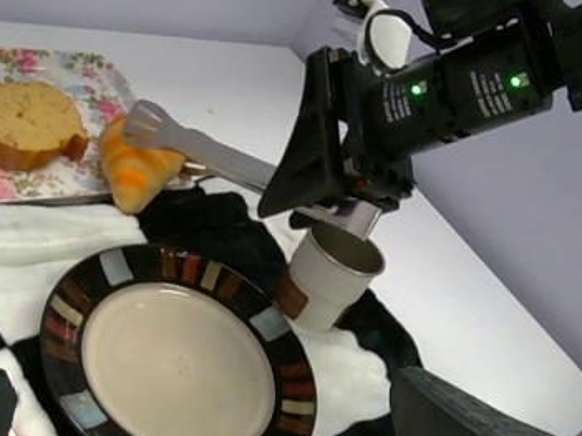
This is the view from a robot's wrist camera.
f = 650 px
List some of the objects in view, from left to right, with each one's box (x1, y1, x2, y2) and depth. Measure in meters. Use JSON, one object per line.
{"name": "croissant", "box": [98, 116, 186, 214], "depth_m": 0.571}
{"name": "white cup", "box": [275, 222, 385, 332], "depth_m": 0.545}

